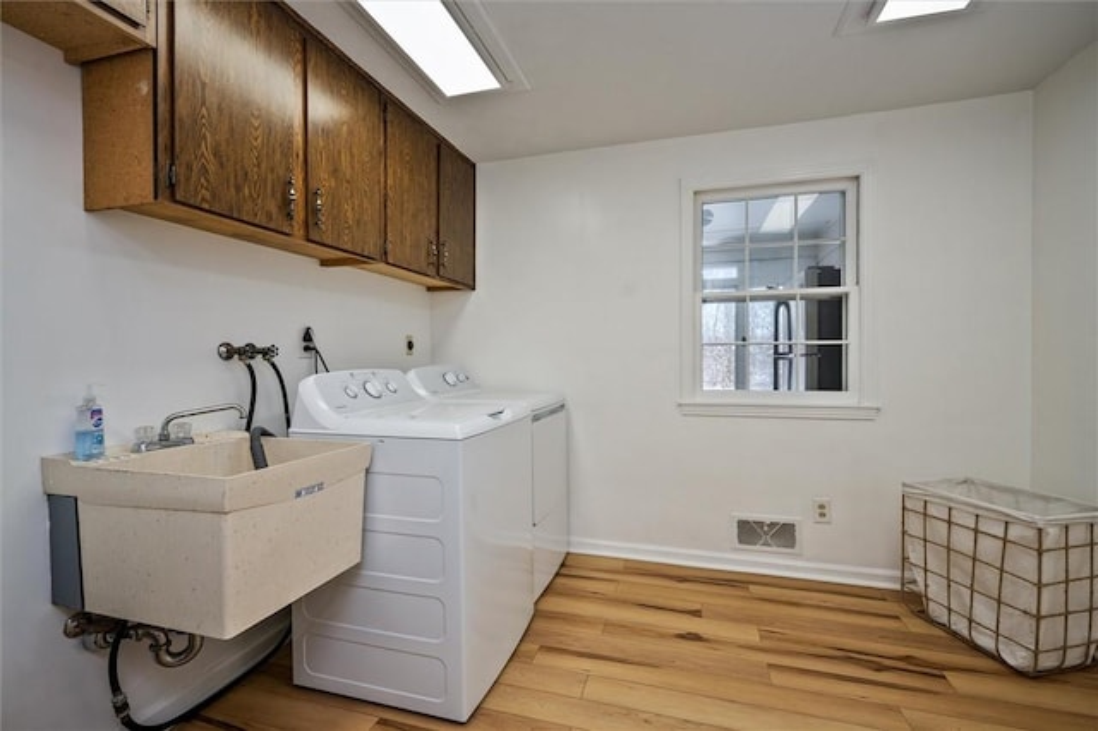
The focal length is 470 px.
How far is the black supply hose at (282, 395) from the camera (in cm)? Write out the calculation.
Edges: (266, 357), (289, 429)
True size ≈ 29.7 cm
Size in pixels = √((289 - 266)² + (429 - 357)²) = 76 px
Depth = focal length · true size / size in pixels = 470 · 29.7 / 76 = 183.7 cm
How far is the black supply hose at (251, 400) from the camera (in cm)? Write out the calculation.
Edges: (247, 361), (250, 429)
True size ≈ 24.9 cm
Size in pixels = √((250 - 247)² + (429 - 361)²) = 68 px
Depth = focal length · true size / size in pixels = 470 · 24.9 / 68 = 172.1 cm
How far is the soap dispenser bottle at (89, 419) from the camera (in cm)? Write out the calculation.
Edges: (89, 386), (89, 460)
True size ≈ 19.3 cm
Size in pixels = 460 - 386 = 74 px
Depth = focal length · true size / size in pixels = 470 · 19.3 / 74 = 122.6 cm
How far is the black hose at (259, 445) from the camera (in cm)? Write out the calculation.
Edges: (259, 426), (261, 469)
True size ≈ 14.0 cm
Size in pixels = √((261 - 259)² + (469 - 426)²) = 43 px
Depth = focal length · true size / size in pixels = 470 · 14.0 / 43 = 153.0 cm
